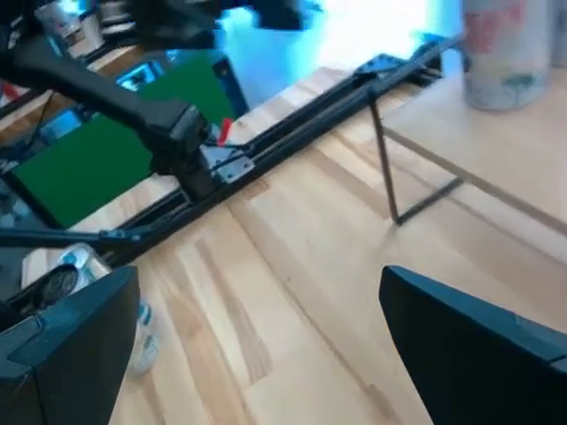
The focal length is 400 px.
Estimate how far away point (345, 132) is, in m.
0.617
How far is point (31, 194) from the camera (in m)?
1.557
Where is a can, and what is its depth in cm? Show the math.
Pixel: (507, 24)
Edges: (465, 55), (550, 55)
Span in pixels = 550 - 465 = 85 px
Real span ~ 5.9 cm
Depth = focal length * real span / span in pixels = 400 * 5.9 / 85 = 27.8 cm
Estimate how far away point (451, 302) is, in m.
0.081
